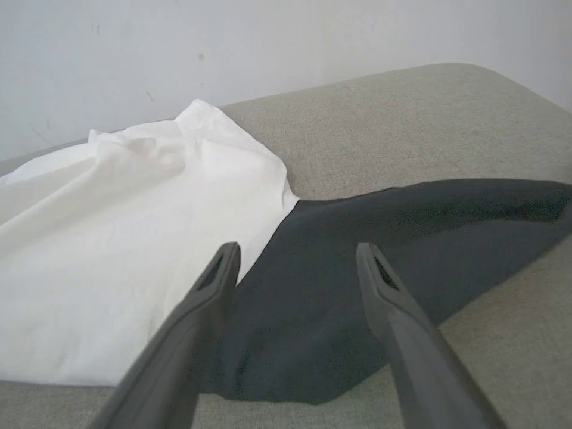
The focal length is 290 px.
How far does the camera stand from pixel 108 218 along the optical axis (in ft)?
0.837

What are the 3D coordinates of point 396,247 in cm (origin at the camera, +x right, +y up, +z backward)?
(7.2, -2.2, -18.8)

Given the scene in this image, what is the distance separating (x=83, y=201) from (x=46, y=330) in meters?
0.112

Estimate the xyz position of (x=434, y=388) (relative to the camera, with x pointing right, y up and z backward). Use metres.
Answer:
(0.031, -0.036, -0.059)

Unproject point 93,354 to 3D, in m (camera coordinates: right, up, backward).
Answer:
(-0.119, -0.087, -0.184)

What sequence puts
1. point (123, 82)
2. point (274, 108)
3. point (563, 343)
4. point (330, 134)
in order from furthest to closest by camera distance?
point (123, 82)
point (274, 108)
point (330, 134)
point (563, 343)

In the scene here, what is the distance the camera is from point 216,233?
22.2 cm

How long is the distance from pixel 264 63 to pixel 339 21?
0.502 ft

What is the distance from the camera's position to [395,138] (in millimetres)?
280

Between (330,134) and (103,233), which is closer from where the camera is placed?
(103,233)

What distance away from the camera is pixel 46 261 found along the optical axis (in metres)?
0.235

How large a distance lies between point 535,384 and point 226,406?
160mm

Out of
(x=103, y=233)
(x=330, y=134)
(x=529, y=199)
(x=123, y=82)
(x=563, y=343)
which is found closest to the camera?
(x=563, y=343)

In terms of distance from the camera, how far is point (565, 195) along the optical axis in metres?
0.187

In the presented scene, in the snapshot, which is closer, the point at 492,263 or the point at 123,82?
the point at 492,263

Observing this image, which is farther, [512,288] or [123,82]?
[123,82]

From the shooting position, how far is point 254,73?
55.9 cm

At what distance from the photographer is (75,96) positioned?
577mm

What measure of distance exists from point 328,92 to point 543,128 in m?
0.242

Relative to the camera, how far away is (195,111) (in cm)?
38.6

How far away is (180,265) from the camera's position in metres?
0.207

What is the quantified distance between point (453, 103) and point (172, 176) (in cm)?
31.0

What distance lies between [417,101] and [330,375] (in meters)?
0.309
